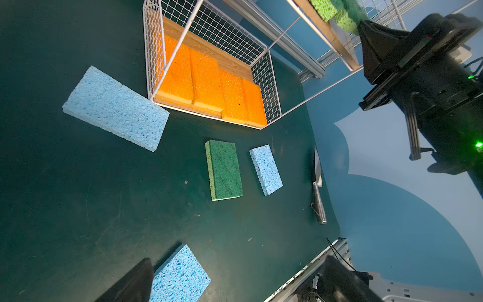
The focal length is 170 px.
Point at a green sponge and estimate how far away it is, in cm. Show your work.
Pixel: (224, 168)
Edges: (219, 141), (227, 198)
Size in the image = sqrt((227 - 219)**2 + (198 - 141)**2) = 58 px
True size ~ 11.1 cm
Distance from the camera = focal length * true size / size in the image = 170 * 11.1 / 58 = 32.5 cm
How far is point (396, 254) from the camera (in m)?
0.59
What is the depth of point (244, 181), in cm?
40.8
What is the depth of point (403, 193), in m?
0.58
